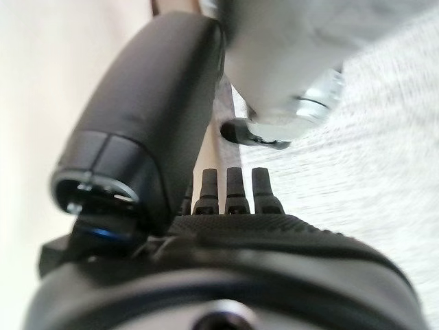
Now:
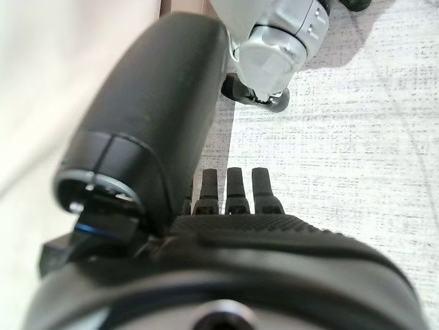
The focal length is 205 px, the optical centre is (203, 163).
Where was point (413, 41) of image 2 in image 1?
[388, 60]
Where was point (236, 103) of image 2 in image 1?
[240, 148]
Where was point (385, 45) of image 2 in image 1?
[364, 68]
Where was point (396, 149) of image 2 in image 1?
[405, 159]
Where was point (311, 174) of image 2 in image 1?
[334, 200]
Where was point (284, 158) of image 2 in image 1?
[303, 191]
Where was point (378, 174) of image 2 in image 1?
[396, 185]
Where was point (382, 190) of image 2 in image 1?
[404, 200]
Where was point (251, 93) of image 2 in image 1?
[254, 137]
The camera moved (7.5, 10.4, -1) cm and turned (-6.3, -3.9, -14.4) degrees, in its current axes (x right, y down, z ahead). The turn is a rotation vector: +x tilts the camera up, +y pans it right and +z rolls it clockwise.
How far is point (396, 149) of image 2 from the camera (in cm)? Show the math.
Match in image 1: (405, 159)
Lens distortion: small
Without the rotation = (405, 159) rotated by (6.3, 3.9, 14.4) degrees = (430, 191)
Disparity in y = 191 - 149 = 42 px
Pixels from centre = 191 - 163 = 28 px
Depth = (focal length · move down - pixels from centre · move ahead) / disparity = (205 · 10.4 - 28 · (-1)) / 42 = (2132 - (-28)) / 42 = 2160 / 42 = 51.4 cm
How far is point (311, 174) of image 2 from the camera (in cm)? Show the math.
Match in image 1: (334, 200)
Lens distortion: small
Without the rotation = (334, 200) rotated by (6.3, 3.9, 14.4) degrees = (340, 212)
Disparity in y = 212 - 174 = 38 px
Pixels from centre = 212 - 163 = 49 px
Depth = (focal length · move down - pixels from centre · move ahead) / disparity = (205 · 10.4 - 49 · (-1)) / 38 = (2132 - (-49)) / 38 = 2181 / 38 = 57.4 cm
